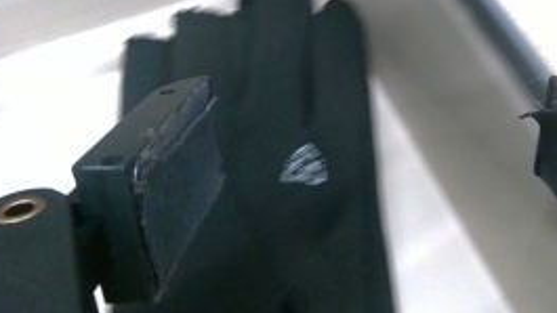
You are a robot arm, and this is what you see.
**Question:** need width of the small white logo at pixel (305, 169)
Use centimetres.
**Answer:** approximately 1.7 centimeters

**Question:** Can you tell how far the small white logo at pixel (305, 169) is from the camera? Use centimetres.
**Answer:** approximately 20.7 centimeters

